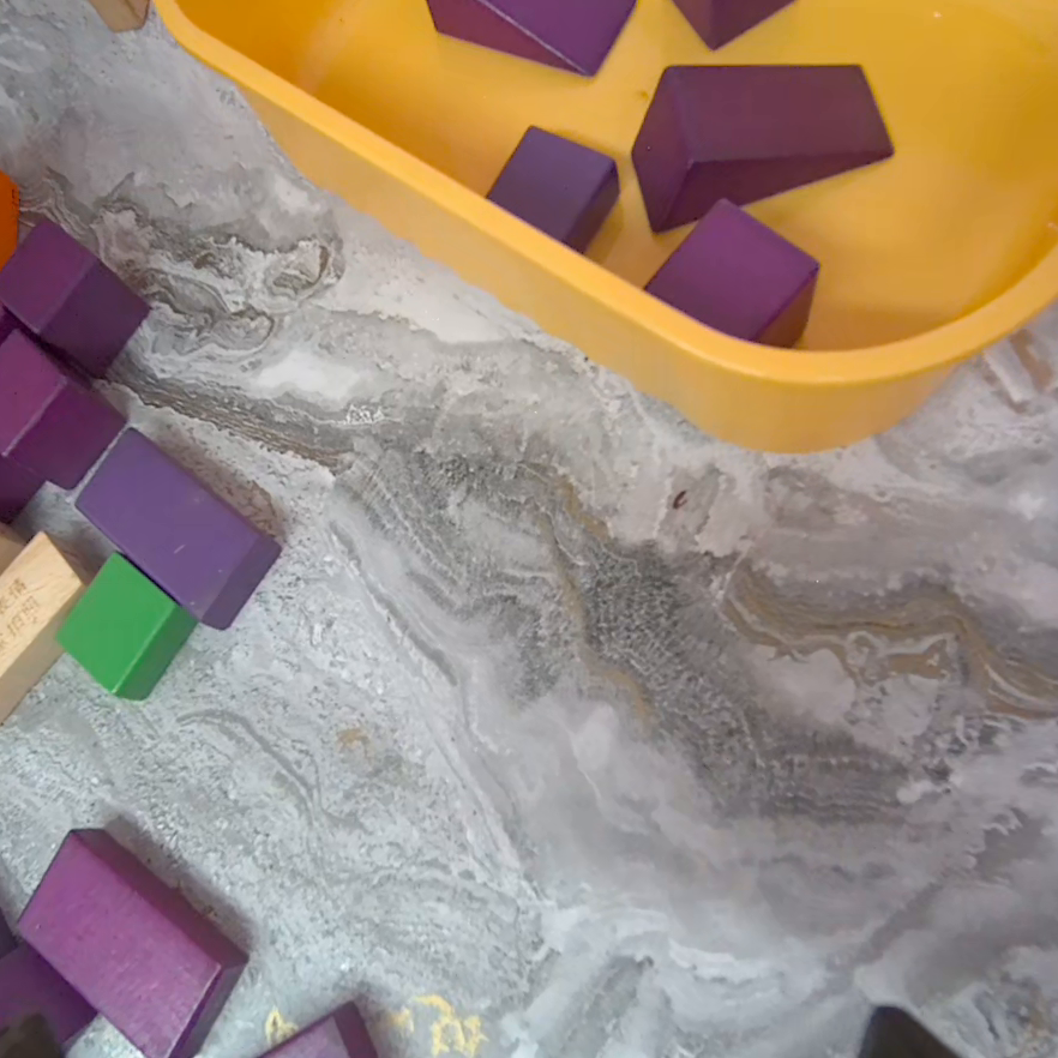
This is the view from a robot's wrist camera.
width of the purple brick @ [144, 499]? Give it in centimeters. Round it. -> The width of the purple brick @ [144, 499] is 3 centimeters.
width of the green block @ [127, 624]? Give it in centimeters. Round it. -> The width of the green block @ [127, 624] is 3 centimeters.
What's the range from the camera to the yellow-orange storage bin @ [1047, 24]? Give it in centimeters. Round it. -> The yellow-orange storage bin @ [1047, 24] appears at a camera distance of 21 centimeters.
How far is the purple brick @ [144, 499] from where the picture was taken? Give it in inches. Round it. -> The purple brick @ [144, 499] lies at roughly 10 inches from the camera.
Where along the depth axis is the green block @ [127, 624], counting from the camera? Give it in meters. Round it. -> The distance between the lens and the green block @ [127, 624] is 0.23 meters.
